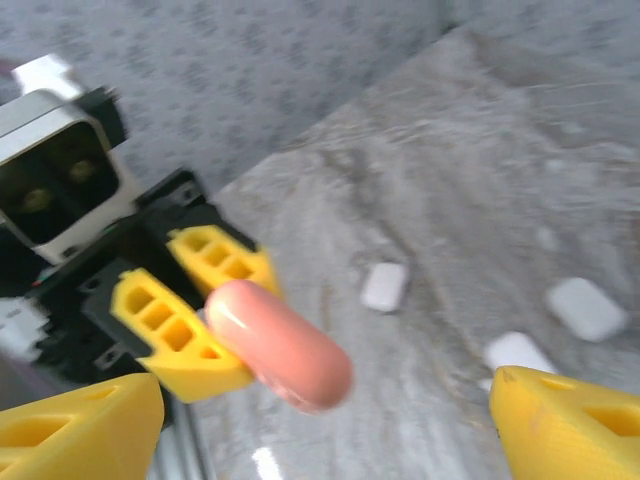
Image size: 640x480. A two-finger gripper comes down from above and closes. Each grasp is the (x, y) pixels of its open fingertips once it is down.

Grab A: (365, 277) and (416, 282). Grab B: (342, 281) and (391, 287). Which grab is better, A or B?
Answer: A

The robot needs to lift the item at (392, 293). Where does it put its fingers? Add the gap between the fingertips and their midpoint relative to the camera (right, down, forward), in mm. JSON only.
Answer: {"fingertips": [[362, 285], [413, 294]], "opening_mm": 63, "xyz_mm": [77, 59, 462]}

